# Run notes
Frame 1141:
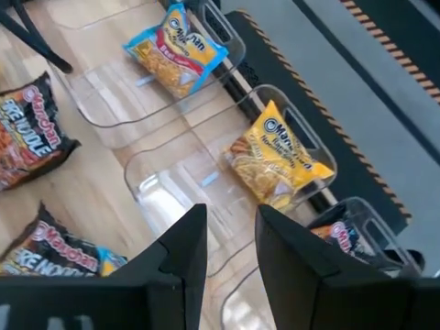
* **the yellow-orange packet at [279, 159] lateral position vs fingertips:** 9.5 centimetres right
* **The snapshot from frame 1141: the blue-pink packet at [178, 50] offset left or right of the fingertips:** 5.5 centimetres left
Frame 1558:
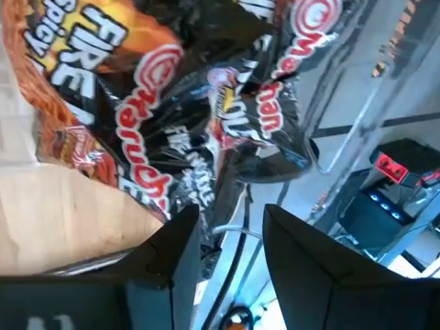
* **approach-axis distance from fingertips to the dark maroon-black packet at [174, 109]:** 2.3 centimetres
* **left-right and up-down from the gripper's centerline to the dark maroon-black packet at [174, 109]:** 2.3 centimetres left, 3.6 centimetres up
